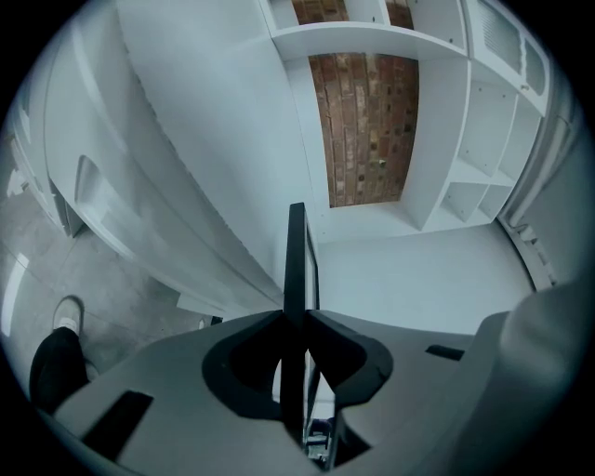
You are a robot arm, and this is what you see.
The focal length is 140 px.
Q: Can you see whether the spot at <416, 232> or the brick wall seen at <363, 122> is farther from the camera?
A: The spot at <416, 232>.
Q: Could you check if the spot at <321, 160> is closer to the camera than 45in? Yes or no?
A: Yes.
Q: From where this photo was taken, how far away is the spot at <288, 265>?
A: ~117mm.
